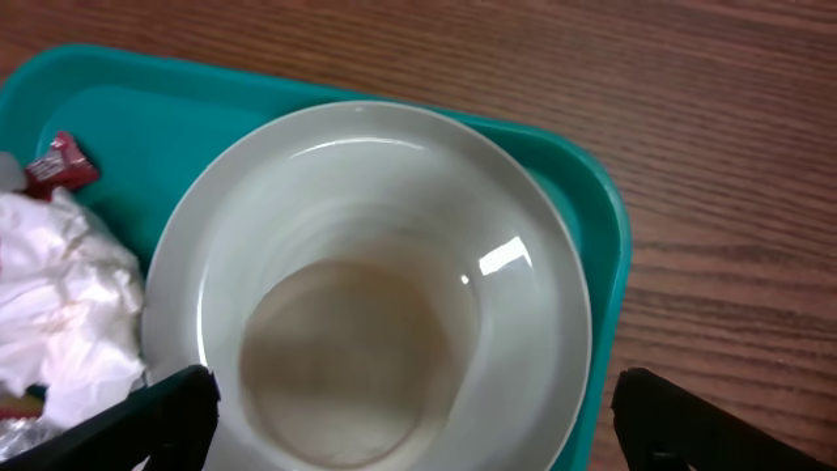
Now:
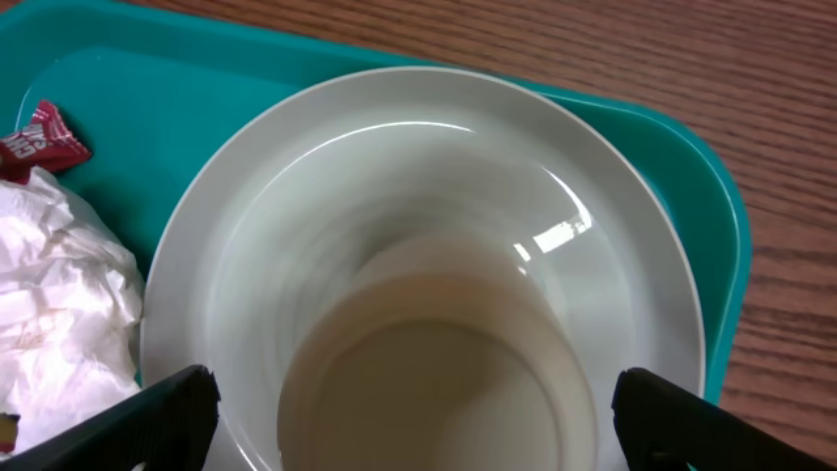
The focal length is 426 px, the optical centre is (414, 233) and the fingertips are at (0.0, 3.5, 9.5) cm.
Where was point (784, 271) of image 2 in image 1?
[668, 261]
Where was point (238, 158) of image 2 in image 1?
[219, 177]
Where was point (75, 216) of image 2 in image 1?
[88, 227]
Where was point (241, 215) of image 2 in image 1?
[223, 223]
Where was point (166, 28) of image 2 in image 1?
[161, 70]
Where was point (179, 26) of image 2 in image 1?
[171, 69]
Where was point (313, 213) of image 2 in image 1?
[284, 220]
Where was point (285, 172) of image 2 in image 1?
[259, 187]
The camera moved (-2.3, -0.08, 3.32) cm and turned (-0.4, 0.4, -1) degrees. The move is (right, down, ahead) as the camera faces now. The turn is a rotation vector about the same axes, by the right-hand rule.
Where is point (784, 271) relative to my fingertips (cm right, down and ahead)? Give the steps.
In image 1: (668, 261)
Lens distortion: small
Corrected for the turn = (668, 261) rotated by (0.4, -0.4, 1) degrees = (663, 262)
Disparity in x = 663 - 784 = -121 px
Pixels from centre = 663 - 414 = 249 px
Depth = (focal length * move right - pixels from centre * move ahead) / disparity = (426 * (-2.3) - 249 * 3.32) / (-121) = (-979.8 - 826.68) / (-121) = -1806.48 / (-121) = 14.9 cm
Right of the camera: about 13.1 cm
Down from the camera: about 1.3 cm
From the fingertips = (right, down, depth) - fingertips = (13.1, 1.3, 14.9) - (0.0, 3.5, 9.5) = (13.1, -2.2, 5.4) cm
If I closed now, would that point be between the fingertips? no
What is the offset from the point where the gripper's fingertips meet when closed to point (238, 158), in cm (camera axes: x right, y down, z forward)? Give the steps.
In image 1: (219, 177)
Lens distortion: small
Corrected for the turn = (219, 177) rotated by (0.4, -0.4, 1) degrees = (216, 170)
Disparity in x = 216 - 238 = -22 px
Pixels from centre = 216 - 414 = -198 px
Depth = (focal length * move right - pixels from centre * move ahead) / disparity = (426 * (-2.3) - (-198) * 3.32) / (-22) = (-979.8 - (-657.36)) / (-22) = -322.44 / (-22) = 14.7 cm
Right of the camera = (x - centre x) * depth / focal length = (238 - 414) * 14.7 / 426 = -6.1 cm
Down from the camera = (y - centre y) * depth / focal length = (158 - 233) * 14.7 / 426 = -2.6 cm
From the fingertips = (right, down, depth) - fingertips = (-6.1, -2.6, 14.7) - (0.0, 3.5, 9.5) = (-6.1, -6.1, 5.2) cm
If I closed now, would that point be between the fingertips? no
